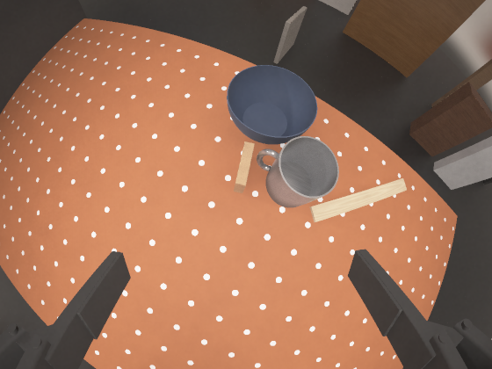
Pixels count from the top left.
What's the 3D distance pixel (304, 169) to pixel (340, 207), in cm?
11
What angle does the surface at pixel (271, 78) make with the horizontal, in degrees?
74
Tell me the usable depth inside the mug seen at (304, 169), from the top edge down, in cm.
10
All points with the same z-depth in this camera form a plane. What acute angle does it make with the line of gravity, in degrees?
74
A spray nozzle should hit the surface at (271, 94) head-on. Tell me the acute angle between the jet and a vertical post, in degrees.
54
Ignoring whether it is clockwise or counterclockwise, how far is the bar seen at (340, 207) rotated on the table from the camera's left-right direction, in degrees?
15
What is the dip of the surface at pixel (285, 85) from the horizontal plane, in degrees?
71
